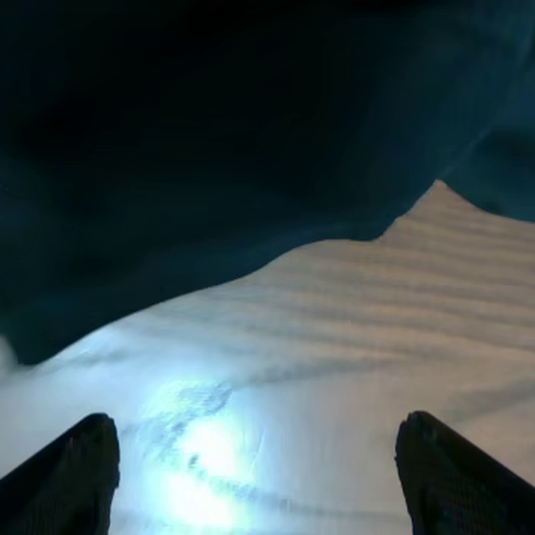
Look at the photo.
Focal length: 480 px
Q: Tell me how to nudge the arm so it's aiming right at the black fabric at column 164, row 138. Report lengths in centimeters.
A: 2.9 cm left; 4.2 cm up
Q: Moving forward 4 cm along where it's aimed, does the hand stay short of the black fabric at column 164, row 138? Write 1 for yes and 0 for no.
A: 1
